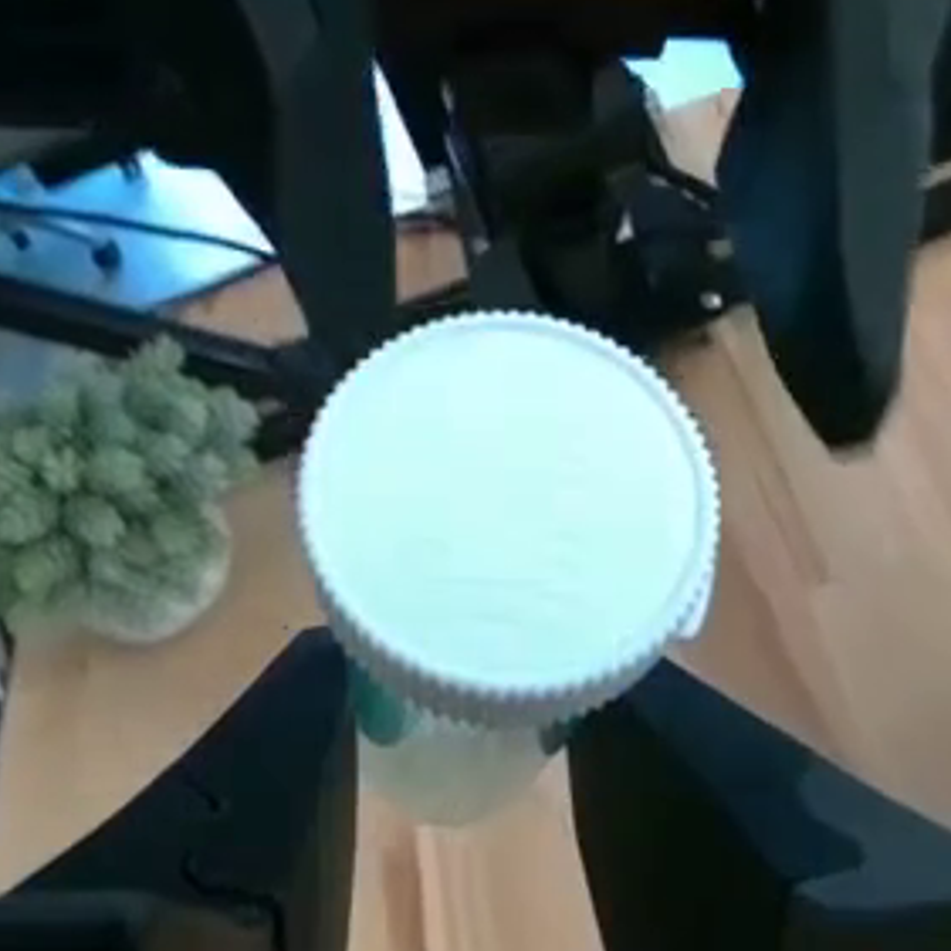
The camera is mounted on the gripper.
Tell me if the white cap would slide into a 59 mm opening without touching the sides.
Yep
